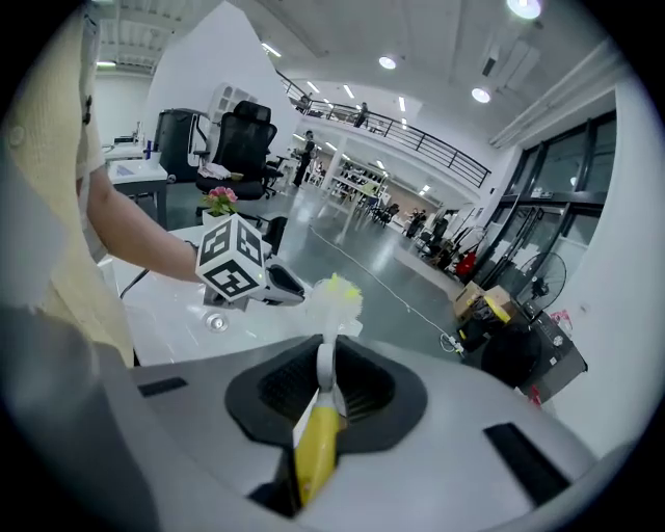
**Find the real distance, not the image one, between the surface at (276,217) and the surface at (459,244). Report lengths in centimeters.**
447.7

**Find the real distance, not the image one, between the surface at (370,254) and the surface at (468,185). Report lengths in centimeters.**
474.4

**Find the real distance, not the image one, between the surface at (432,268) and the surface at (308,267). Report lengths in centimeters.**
314.1

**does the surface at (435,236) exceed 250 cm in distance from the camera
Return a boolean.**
True

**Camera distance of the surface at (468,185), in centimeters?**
384.8

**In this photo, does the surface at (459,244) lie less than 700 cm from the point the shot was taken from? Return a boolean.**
True

